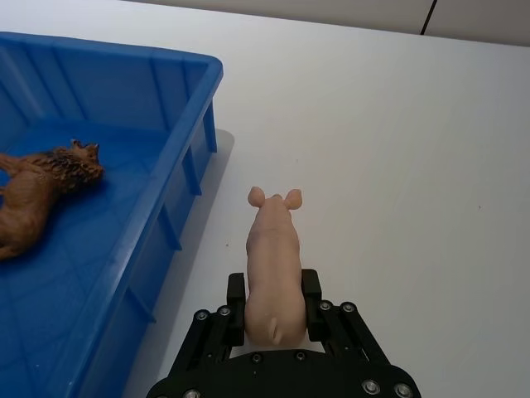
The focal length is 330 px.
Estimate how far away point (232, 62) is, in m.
0.366
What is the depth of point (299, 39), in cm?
40.2
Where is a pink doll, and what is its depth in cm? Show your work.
Location: (272, 249)
Edges: (247, 267), (301, 267)
Apparent size = 301 - 247 = 54 px
True size ≈ 2.7 cm
Depth = focal length × true size / apparent size = 330 × 2.7 / 54 = 16.5 cm
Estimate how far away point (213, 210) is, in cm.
23.8
